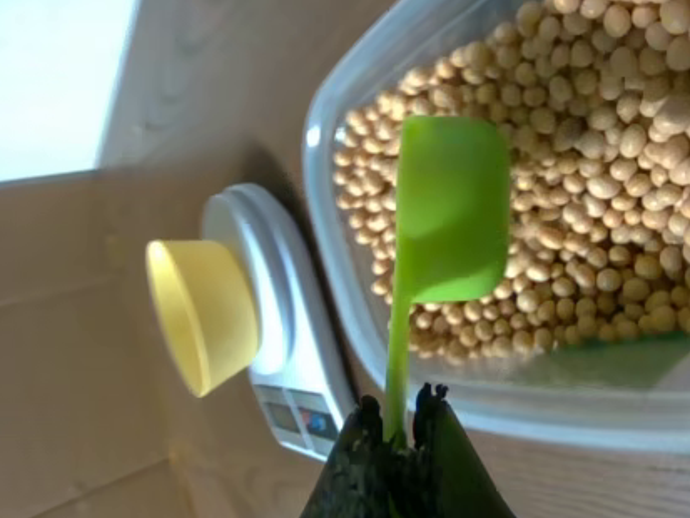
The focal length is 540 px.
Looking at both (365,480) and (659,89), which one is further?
(659,89)

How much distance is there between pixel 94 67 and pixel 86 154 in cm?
34.2

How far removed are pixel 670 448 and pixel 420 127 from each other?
84mm

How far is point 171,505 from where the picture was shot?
110.9 centimetres

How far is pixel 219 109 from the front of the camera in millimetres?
462

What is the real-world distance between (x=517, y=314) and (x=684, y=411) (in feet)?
0.205

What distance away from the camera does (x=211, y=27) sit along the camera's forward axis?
0.438 meters

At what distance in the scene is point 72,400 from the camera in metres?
1.056

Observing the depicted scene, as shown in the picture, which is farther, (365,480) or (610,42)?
(610,42)

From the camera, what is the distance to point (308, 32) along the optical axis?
0.318 m

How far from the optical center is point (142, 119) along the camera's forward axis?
2.257ft

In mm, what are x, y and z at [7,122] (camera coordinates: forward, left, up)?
(824, 492, 200)

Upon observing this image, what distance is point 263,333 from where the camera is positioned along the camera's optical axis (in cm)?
39.0

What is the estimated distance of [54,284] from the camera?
1065mm

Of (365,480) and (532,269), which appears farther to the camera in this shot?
(532,269)

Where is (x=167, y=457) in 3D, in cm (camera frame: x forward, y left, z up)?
(111.8, 35.3, -39.8)

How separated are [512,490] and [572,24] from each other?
21.7 cm
